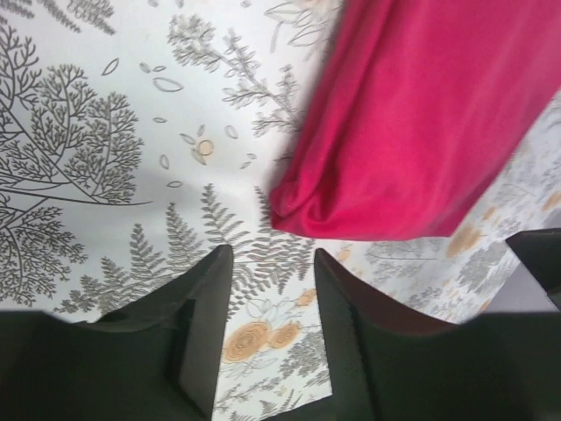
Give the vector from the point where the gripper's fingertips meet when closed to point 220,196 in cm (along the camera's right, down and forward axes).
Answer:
(-2.5, -2.7, 2.3)

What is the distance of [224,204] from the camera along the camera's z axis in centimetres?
17.7

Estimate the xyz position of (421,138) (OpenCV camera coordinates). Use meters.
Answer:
(0.083, -0.043, 0.193)

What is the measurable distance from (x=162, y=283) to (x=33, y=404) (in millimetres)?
148

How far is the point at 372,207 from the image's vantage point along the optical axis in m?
0.201

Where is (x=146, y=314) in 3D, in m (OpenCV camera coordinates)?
(-0.028, 0.022, 0.076)

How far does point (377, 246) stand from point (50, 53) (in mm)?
257

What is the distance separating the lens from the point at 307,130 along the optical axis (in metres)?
0.177

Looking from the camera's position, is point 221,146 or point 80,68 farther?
point 221,146

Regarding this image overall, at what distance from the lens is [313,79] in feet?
0.555

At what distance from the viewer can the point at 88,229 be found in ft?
0.468

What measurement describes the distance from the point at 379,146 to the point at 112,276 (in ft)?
0.476

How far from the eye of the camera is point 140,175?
0.144 metres

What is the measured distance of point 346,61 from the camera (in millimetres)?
158

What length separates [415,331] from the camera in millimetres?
62

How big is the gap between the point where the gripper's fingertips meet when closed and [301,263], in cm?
9.6

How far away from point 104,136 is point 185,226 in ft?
0.191

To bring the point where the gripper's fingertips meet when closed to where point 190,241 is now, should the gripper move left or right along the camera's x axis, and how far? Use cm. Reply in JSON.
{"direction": "left", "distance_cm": 4.1}

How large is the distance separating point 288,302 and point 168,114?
0.554 ft

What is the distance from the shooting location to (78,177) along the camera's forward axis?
130mm

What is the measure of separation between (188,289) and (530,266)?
0.262 m

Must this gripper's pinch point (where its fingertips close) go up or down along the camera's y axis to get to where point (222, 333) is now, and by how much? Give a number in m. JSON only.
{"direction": "down", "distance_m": 0.031}

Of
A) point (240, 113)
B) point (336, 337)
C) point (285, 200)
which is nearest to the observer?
point (336, 337)

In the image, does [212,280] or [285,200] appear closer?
[212,280]

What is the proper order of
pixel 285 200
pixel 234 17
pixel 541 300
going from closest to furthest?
pixel 234 17, pixel 285 200, pixel 541 300

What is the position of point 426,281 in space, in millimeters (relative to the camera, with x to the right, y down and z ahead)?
(183, 81, 410)

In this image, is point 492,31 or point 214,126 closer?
point 214,126
